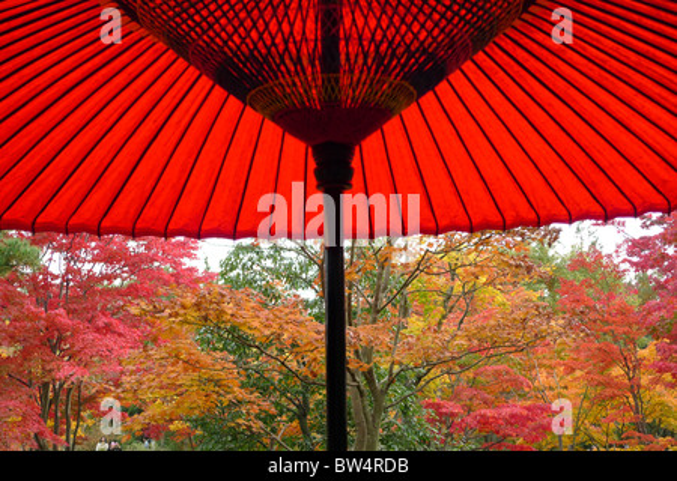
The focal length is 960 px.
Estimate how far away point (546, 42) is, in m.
2.260
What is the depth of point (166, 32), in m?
2.082
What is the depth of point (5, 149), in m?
2.289
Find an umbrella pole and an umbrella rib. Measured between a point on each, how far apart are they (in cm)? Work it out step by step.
Umbrella pole: pixel (334, 284), depth ~ 213.9 cm
Umbrella rib: pixel (78, 164), depth ~ 234.2 cm
Difference in the image plane ~ 69.0 cm
Depth difference = 234.2 - 213.9 = 20.3 cm
Distance = sqrt(difference in the image plane**2 + depth difference**2) = sqrt(69.0**2 + 20.3**2) = 71.9 cm
